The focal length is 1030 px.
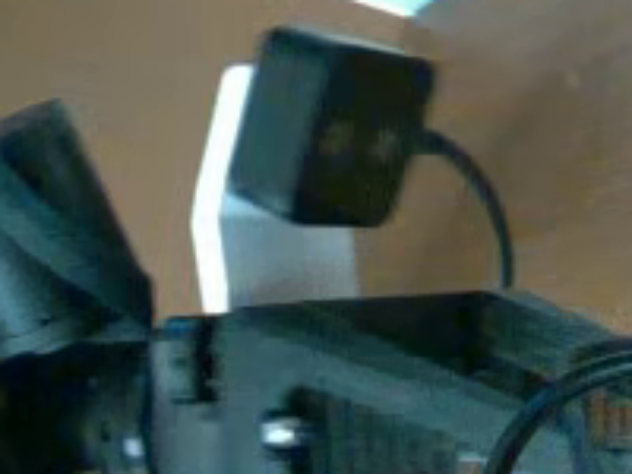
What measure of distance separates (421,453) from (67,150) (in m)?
0.143

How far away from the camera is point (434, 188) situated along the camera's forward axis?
89.9 cm

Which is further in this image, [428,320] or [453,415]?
[428,320]

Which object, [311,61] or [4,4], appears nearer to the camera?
[311,61]

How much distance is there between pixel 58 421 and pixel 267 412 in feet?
0.360

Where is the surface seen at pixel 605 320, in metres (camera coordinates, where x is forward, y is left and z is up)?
(0.603, -0.157, -0.049)

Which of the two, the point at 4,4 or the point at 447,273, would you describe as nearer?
the point at 447,273

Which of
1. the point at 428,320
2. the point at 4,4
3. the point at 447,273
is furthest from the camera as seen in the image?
the point at 4,4

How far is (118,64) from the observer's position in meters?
1.009

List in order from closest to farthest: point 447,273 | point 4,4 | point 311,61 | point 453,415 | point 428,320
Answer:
point 453,415 → point 311,61 → point 428,320 → point 447,273 → point 4,4

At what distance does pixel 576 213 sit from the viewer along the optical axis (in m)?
0.671

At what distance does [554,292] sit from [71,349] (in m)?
0.431

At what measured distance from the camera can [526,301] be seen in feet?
0.908

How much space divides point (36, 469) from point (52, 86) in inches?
29.26

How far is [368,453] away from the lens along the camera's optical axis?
0.205 metres

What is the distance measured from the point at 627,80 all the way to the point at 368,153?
1.477 feet

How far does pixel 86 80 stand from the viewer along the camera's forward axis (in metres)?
0.998

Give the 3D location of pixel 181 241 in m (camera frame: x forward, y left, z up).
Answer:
(1.008, 0.133, -0.005)

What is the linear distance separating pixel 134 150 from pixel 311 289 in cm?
76.5

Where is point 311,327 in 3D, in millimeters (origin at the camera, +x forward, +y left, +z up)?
(218, 2, -19)

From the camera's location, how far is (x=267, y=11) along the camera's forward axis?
1057 mm

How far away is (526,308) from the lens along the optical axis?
27.4cm

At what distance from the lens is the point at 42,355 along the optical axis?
0.285m
